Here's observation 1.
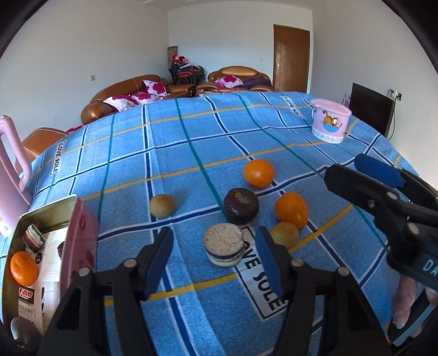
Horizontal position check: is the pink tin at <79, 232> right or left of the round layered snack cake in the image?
left

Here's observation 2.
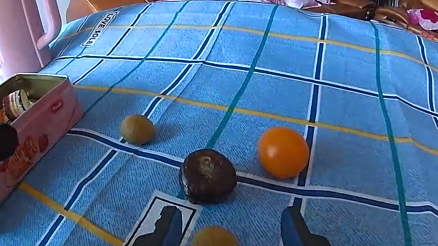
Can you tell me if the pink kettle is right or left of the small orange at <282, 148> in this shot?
left

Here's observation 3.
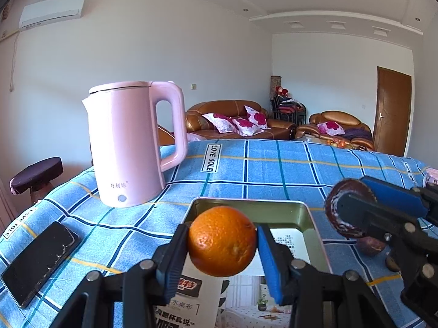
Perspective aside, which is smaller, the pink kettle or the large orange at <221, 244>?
the large orange

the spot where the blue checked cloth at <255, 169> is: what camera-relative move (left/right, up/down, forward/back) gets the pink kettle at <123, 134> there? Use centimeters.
23.0 cm to the right; 4.9 cm down; 13.1 cm forward

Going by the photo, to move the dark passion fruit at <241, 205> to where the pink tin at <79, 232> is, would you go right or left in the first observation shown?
left

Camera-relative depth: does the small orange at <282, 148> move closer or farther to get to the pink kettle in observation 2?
farther

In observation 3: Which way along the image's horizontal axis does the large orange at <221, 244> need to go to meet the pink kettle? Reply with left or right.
left

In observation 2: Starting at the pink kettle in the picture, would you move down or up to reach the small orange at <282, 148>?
down

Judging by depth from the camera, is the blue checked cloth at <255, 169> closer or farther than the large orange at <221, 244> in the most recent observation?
farther

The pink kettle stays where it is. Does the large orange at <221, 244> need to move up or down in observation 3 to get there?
up

